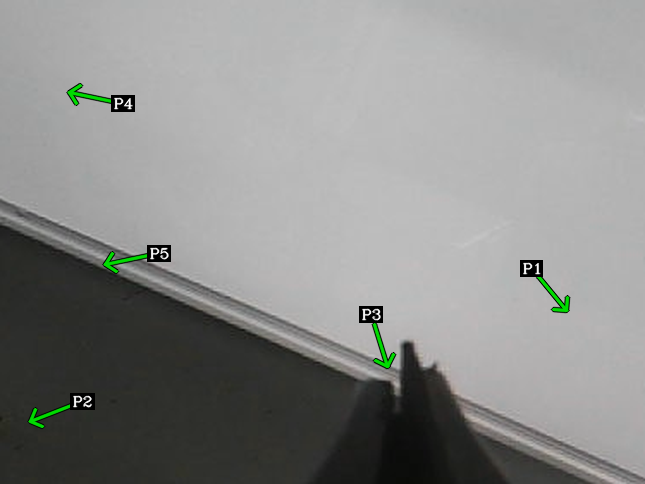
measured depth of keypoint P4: 0.490 meters
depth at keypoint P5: 0.537 meters
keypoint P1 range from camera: 0.426 meters
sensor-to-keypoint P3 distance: 0.495 meters
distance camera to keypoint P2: 1.232 meters
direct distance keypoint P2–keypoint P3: 0.876 meters
